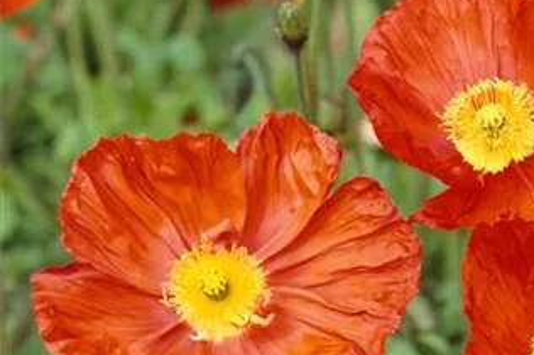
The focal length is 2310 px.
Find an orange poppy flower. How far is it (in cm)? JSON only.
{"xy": [222, 273], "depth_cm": 48.5}
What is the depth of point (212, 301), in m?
0.49
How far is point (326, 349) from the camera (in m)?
0.47
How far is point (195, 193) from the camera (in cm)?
47.7
